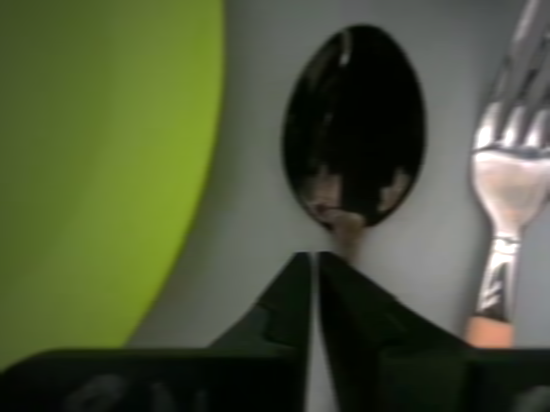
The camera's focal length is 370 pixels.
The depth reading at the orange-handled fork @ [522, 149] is 11 centimetres.
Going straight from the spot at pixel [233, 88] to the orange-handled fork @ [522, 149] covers 9 centimetres.
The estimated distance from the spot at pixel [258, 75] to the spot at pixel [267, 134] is 2 centimetres.
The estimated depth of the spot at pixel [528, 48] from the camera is 11 centimetres.
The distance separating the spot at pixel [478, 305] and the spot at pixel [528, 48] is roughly 8 centimetres.
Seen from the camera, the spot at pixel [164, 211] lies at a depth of 10 centimetres.
